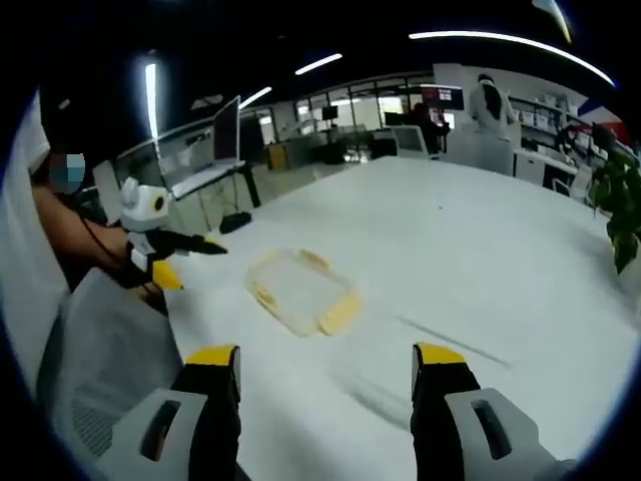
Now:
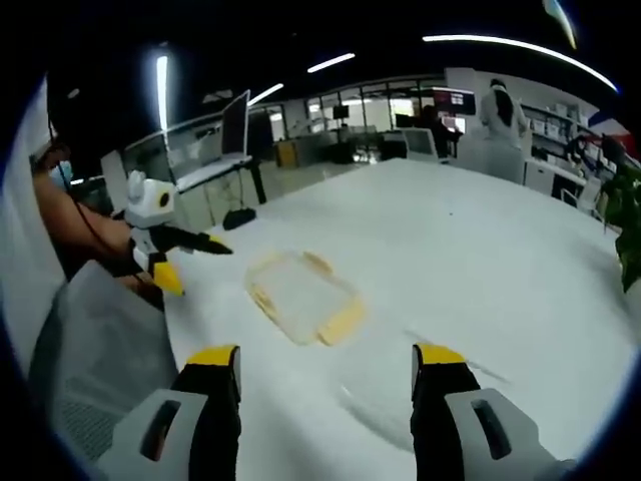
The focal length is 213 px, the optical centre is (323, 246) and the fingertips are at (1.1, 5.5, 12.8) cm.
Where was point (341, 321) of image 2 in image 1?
[339, 312]
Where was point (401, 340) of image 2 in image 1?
[398, 327]
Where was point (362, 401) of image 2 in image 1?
[365, 386]
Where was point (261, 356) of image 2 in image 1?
[264, 349]
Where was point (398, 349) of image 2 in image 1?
[395, 336]
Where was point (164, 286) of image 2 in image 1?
[164, 284]
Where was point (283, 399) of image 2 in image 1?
[286, 389]
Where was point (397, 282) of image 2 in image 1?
[391, 274]
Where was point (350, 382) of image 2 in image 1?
[351, 369]
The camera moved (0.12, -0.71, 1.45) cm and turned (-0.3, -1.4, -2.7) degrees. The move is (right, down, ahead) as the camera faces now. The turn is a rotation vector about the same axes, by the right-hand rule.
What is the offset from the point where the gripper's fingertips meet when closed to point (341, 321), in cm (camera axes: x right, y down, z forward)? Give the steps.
In image 1: (339, 312)
Lens distortion: small
Without the rotation = (339, 312) rotated by (0.3, 1.4, 2.7) degrees = (341, 312)
Shift in y = 312 − 321 = -9 px, too small to triangulate
Depth ≈ 24.4 cm
Right of the camera ≈ 2.1 cm
Down from the camera ≈ 9.0 cm
From the fingertips = (right, down, depth) − fingertips = (2.1, 9.0, 24.4) − (1.1, 5.5, 12.8) = (1.0, 3.5, 11.6) cm
If I closed now, would that point be between the fingertips? no
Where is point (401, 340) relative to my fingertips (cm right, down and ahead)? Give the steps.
In image 1: (398, 327)
Lens distortion: too large to triangulate
Depth ≈ 20.8 cm
Right of the camera ≈ 8.5 cm
Down from the camera ≈ 10.4 cm
From the fingertips = (right, down, depth) − fingertips = (8.5, 10.4, 20.8) − (1.1, 5.5, 12.8) = (7.4, 4.9, 8.0) cm
If I closed now, would that point be between the fingertips? no
